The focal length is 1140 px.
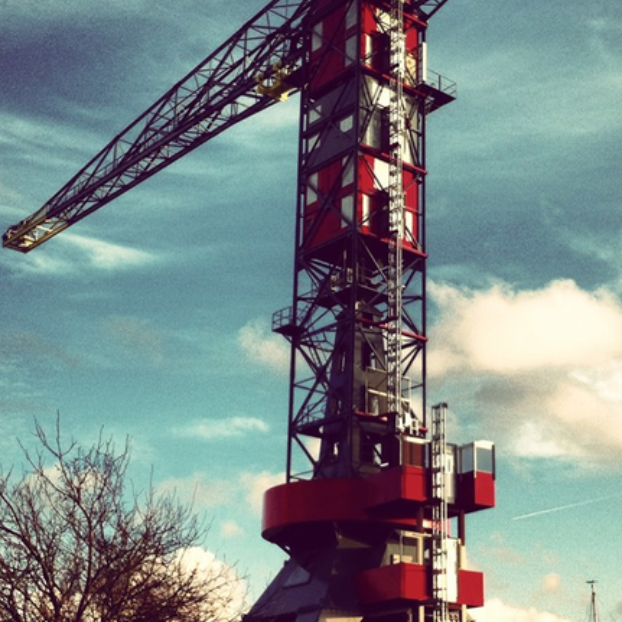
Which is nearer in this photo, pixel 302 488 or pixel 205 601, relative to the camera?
pixel 205 601

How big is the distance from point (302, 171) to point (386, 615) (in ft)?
84.4

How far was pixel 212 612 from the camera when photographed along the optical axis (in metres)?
26.8

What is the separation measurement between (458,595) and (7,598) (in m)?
34.3

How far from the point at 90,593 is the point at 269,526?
34.2 meters

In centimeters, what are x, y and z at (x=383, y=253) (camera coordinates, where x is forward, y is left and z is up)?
(6309, -400, 320)

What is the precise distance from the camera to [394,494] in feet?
181

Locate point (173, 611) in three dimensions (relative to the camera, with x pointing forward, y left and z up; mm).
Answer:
(25611, 3002, -6584)

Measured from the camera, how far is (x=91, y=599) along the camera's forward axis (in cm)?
2556

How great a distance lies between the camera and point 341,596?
56.4 meters

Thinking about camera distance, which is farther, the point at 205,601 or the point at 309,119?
the point at 309,119

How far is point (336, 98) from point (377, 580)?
2787 centimetres

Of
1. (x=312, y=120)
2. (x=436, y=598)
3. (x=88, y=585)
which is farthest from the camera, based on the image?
(x=312, y=120)

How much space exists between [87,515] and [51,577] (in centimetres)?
189

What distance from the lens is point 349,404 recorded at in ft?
194

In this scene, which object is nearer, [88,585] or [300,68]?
[88,585]

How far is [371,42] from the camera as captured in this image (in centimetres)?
6647

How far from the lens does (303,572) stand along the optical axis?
5877cm

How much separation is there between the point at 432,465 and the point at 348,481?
4.23 metres

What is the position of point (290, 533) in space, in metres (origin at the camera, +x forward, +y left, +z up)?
(59.55, 1.02, -11.42)

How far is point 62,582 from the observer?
25.8 meters

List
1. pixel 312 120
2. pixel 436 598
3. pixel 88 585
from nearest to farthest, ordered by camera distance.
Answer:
pixel 88 585
pixel 436 598
pixel 312 120

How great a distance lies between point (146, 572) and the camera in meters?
26.5
